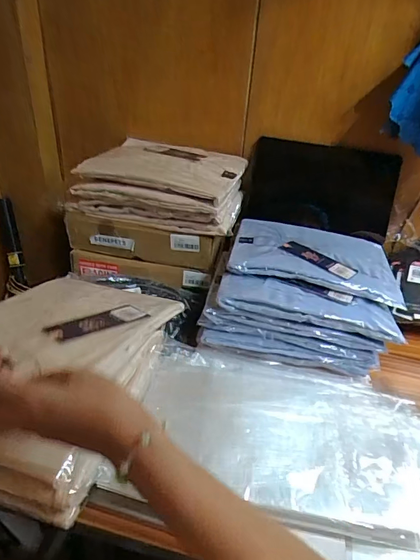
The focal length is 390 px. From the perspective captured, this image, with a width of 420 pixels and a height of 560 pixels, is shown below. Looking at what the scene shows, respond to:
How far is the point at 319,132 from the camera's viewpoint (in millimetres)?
757

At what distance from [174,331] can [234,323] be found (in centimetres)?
10.3

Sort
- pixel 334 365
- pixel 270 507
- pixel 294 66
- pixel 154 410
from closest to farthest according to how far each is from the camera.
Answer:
pixel 270 507, pixel 154 410, pixel 334 365, pixel 294 66

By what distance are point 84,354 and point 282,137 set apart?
597mm

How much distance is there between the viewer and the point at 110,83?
819mm

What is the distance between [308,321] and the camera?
0.530 metres

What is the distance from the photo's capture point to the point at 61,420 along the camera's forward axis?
0.296m

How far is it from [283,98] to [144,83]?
30.5cm

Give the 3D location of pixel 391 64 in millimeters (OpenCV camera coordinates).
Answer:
(341, -405, 739)

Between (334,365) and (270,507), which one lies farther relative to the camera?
(334,365)

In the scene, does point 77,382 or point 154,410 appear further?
point 154,410

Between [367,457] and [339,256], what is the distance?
0.303m

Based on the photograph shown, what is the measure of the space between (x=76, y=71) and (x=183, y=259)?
1.490ft

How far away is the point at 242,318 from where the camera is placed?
1.790 feet

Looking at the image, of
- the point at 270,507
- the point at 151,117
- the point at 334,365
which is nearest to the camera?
the point at 270,507

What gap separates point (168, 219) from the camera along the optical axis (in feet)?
2.159

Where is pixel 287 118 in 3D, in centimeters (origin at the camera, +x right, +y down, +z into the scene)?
(14.8, -30.6, 74.6)

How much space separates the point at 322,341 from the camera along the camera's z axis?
1.798ft

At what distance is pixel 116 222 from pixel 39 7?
1.398 ft

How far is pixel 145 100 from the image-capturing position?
2.909ft

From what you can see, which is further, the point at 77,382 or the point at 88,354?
the point at 88,354

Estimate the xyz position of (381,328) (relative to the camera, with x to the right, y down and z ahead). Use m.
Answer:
(0.228, 0.065, 0.523)

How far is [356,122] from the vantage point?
0.727m
